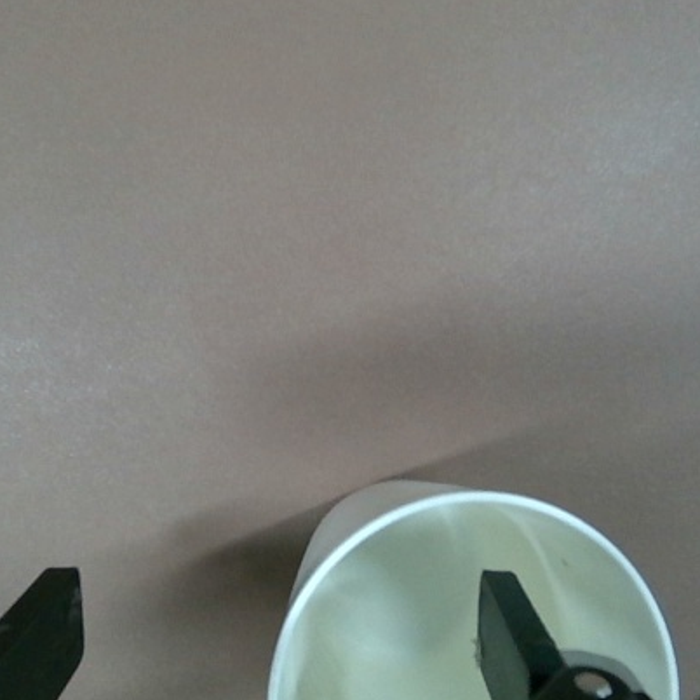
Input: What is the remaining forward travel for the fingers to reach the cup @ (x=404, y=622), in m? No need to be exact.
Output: Around 0.04 m to go.
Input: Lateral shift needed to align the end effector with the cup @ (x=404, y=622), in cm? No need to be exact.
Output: Just about 4 cm right.
